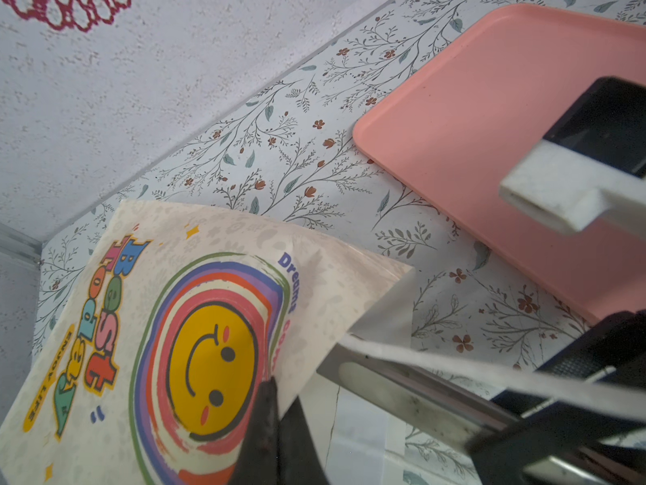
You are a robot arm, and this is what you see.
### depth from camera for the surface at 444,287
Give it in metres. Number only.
0.267

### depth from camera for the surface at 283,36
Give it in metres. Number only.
0.456

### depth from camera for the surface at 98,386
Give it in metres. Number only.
0.149

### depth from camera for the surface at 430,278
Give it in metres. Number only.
0.272

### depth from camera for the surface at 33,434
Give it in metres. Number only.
0.152

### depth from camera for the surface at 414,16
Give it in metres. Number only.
0.444

